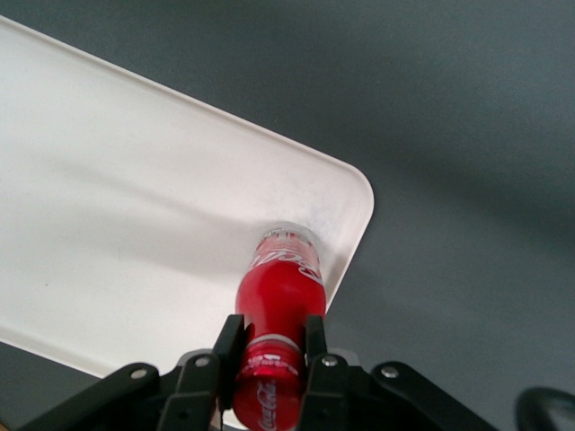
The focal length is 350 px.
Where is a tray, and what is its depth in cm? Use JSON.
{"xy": [142, 193], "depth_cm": 29.9}
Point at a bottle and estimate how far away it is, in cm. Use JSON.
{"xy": [280, 291], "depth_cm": 17.0}
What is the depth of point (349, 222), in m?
0.302
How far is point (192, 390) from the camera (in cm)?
9.3
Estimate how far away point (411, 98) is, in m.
0.288
